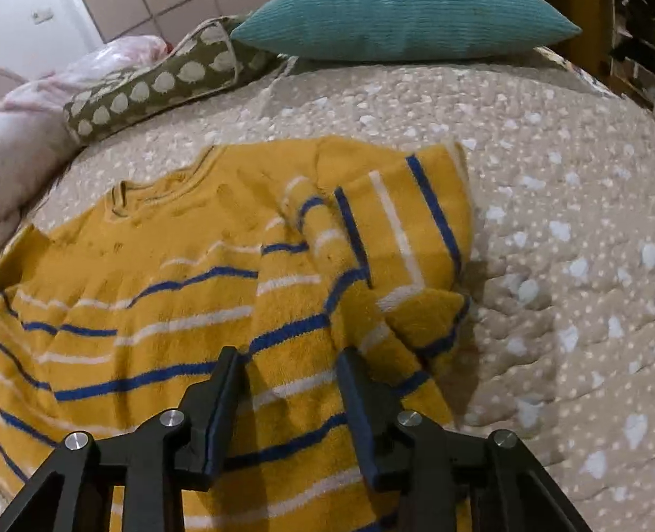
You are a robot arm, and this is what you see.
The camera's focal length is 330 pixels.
From the camera, how far is point column 30, row 216? Give it in centimetres.
=> about 40.5 centimeters
Which is farther away in this picture, point column 144, row 15 or point column 529, row 159?
=> point column 144, row 15
Say the depth of point column 403, row 282. Give it in centimetres.
=> about 13.1 centimeters
How far is point column 314, row 295 from me, looking through this camera? Give it in centimetres.
=> about 11.8 centimeters
For this image, is point column 263, row 503 less than 4 centimeters away from the camera? (yes/no)
=> no
how far away is point column 142, row 482 from the camera in this shot
Give it in centimetres.
=> about 4.9 centimeters
I'd like to know the distance between point column 403, row 282 and point column 144, row 15. Give it in centimetres.
=> about 241.6 centimeters
